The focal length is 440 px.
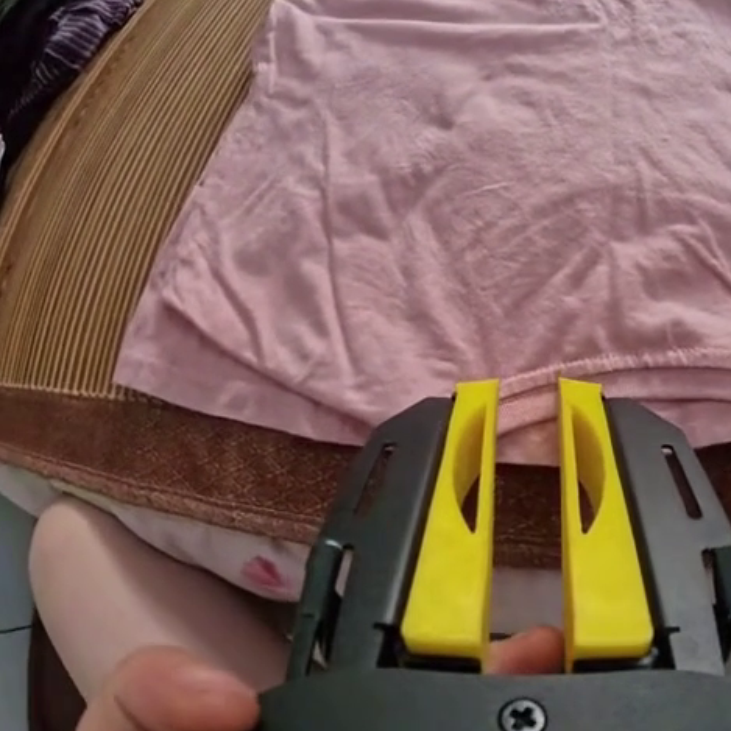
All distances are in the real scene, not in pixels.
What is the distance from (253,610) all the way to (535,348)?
1.640ft

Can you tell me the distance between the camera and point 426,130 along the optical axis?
45.6cm

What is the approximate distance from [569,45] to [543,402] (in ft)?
1.517

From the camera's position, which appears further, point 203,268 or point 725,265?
point 203,268

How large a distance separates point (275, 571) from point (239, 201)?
410mm

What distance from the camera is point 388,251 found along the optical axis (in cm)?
42.7

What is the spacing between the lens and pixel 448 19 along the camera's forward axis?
1.671 feet

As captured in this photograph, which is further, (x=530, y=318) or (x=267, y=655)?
(x=267, y=655)

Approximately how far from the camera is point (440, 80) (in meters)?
0.476

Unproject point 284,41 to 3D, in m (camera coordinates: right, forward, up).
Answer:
(-0.161, 0.583, 0.483)

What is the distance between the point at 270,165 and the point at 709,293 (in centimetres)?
50.6

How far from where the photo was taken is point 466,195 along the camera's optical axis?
0.414m

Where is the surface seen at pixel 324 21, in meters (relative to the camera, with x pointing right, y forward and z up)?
(-0.106, 0.584, 0.528)

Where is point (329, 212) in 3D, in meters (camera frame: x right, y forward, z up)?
(-0.044, 0.462, 0.160)

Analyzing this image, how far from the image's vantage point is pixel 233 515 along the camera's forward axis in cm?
42.0

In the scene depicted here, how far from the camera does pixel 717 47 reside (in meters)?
0.358

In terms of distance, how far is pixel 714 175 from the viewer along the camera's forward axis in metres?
0.319

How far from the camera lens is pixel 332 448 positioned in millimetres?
399

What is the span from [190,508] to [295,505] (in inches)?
5.20

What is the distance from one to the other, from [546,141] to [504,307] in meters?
0.199

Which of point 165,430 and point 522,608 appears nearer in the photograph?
point 522,608
